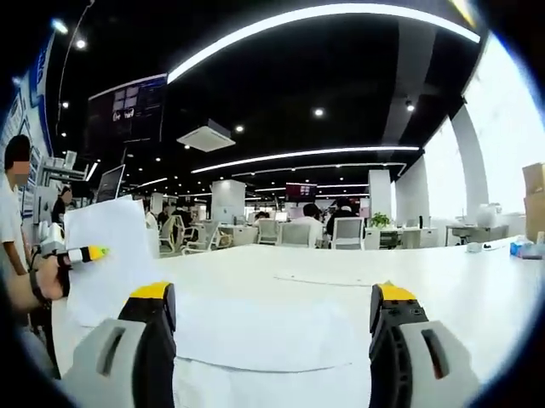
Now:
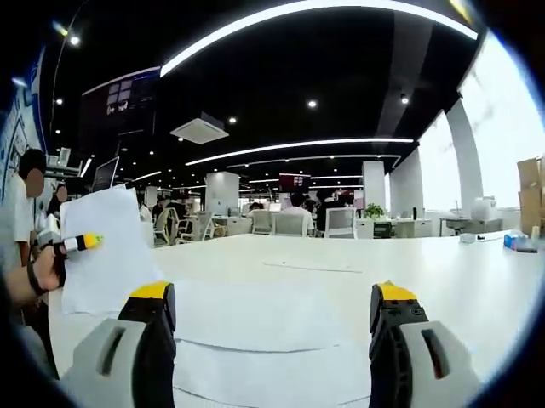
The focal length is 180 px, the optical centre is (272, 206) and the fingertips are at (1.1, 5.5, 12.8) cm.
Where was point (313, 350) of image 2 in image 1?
[323, 369]
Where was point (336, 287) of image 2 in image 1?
[345, 302]
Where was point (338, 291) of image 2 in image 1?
[347, 307]
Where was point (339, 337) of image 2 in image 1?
[350, 357]
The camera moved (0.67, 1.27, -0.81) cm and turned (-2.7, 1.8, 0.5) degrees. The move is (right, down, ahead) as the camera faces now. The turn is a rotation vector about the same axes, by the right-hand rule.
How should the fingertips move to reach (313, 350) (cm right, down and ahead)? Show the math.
In image 1: (323, 369)
Lens distortion: too large to triangulate
Depth by eye ≈ 15.3 cm
Right of the camera ≈ 4.7 cm
Down from the camera ≈ 16.7 cm
From the fingertips = (right, down, depth) - fingertips = (4.7, 16.7, 15.3) - (1.1, 5.5, 12.8) = (3.6, 11.2, 2.5) cm
Is that point where the fingertips would close? no
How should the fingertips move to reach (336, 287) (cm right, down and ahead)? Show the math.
In image 1: (345, 302)
Lens distortion: too large to triangulate
Depth by eye ≈ 33.2 cm
Right of the camera ≈ 13.4 cm
Down from the camera ≈ 17.1 cm
From the fingertips = (right, down, depth) - fingertips = (13.4, 17.1, 33.2) - (1.1, 5.5, 12.8) = (12.3, 11.6, 20.4) cm
Is that point where the fingertips would close? no
